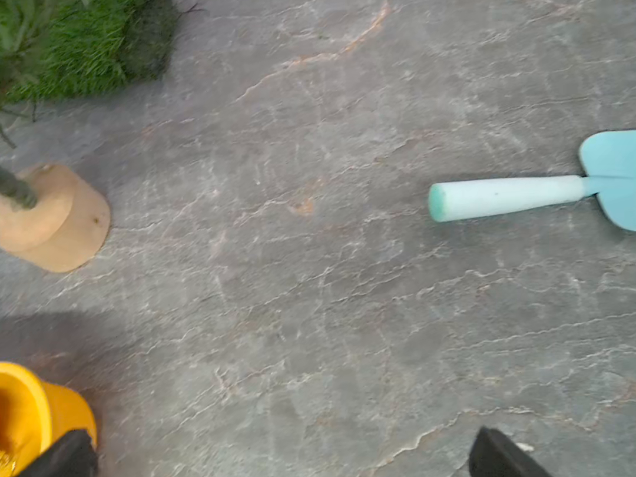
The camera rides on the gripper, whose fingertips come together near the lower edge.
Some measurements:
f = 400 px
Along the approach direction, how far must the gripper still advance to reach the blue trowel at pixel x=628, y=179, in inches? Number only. 7.7
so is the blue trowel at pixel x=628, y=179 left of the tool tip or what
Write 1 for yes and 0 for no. 0
